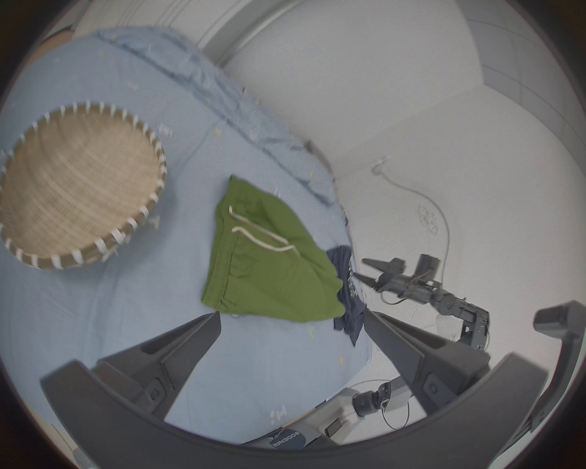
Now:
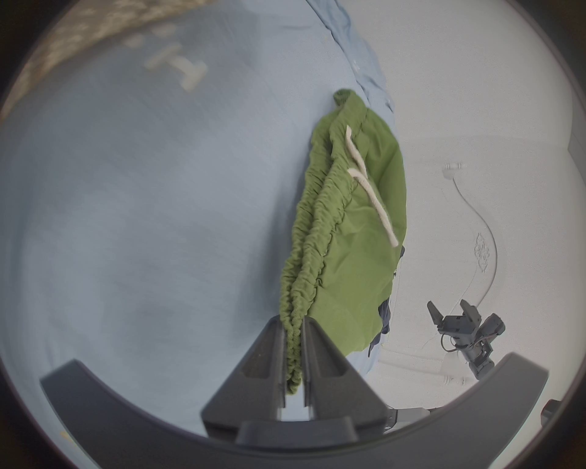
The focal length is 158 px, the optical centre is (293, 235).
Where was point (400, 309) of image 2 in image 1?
[376, 299]
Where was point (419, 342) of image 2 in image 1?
[405, 320]
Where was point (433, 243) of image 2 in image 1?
[382, 233]
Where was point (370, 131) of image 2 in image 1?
[243, 200]
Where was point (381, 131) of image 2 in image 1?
[248, 196]
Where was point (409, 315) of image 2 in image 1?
[385, 301]
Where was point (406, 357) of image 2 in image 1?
hidden
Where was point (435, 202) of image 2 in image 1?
[373, 199]
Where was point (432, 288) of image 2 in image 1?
hidden
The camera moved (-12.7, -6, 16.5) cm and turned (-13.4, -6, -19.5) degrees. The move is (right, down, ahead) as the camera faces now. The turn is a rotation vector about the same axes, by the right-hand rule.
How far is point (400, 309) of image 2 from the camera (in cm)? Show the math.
Same point in image 1: (376, 299)
Lens distortion: too large to triangulate
Estimated depth ~ 72.2 cm
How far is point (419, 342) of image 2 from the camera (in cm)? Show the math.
Same point in image 1: (405, 320)
Lens distortion: too large to triangulate
Estimated depth ~ 58.0 cm
